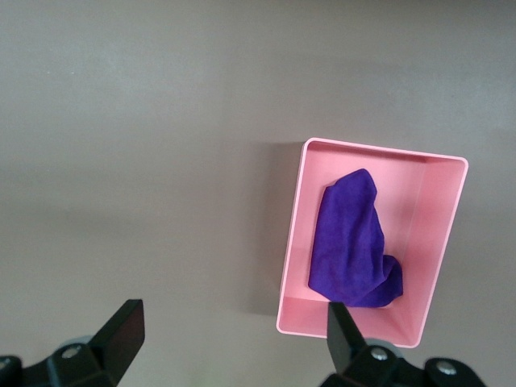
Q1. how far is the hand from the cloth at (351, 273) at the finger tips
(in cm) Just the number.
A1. 44.7

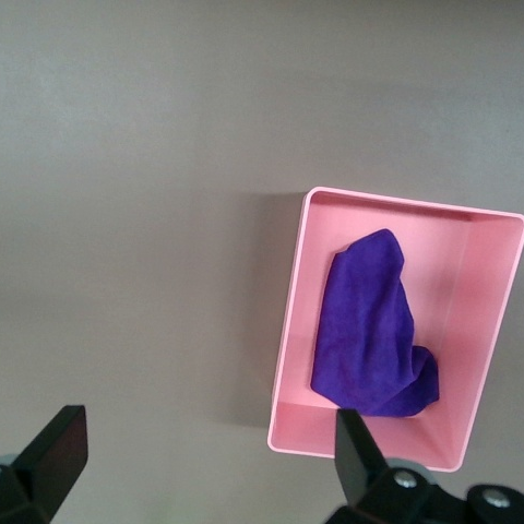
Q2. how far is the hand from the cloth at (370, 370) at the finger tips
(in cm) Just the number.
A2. 44.7

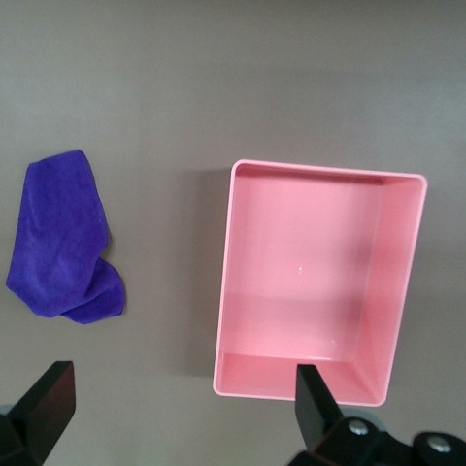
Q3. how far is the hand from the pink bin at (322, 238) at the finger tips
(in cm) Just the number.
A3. 44.2

